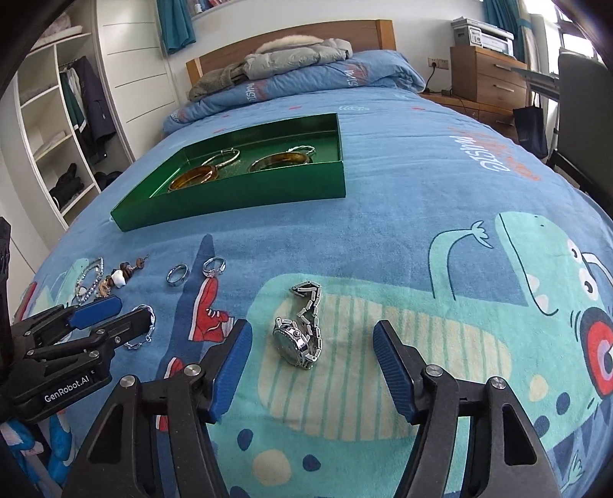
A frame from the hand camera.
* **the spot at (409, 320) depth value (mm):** 115
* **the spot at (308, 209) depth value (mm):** 193
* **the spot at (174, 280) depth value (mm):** 163
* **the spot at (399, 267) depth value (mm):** 137
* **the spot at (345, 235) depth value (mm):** 165
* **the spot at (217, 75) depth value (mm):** 986
